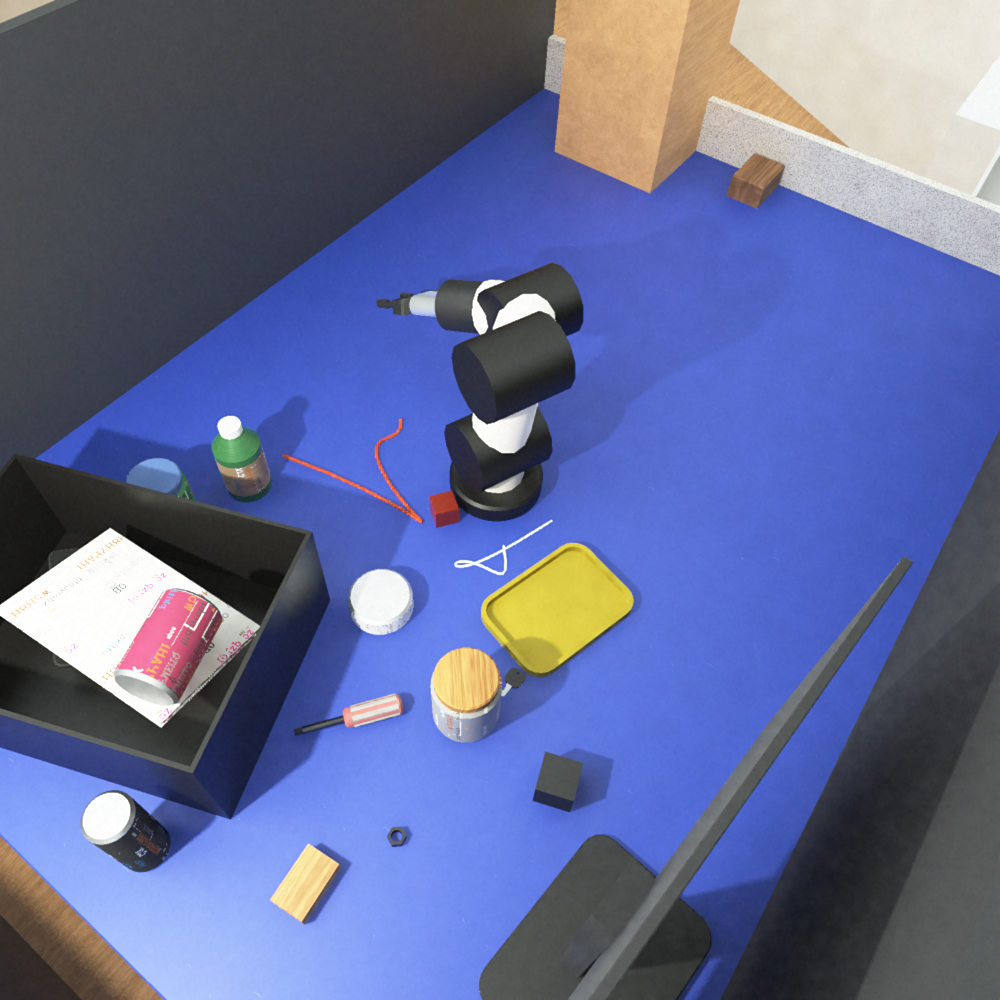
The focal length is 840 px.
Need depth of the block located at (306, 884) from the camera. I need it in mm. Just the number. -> 915
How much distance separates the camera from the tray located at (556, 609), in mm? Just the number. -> 1143
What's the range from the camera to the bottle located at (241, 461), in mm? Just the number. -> 1156
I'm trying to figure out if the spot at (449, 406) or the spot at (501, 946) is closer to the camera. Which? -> spot at (501, 946)
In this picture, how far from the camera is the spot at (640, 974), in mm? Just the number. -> 887
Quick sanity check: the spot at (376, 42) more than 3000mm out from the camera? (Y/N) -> N
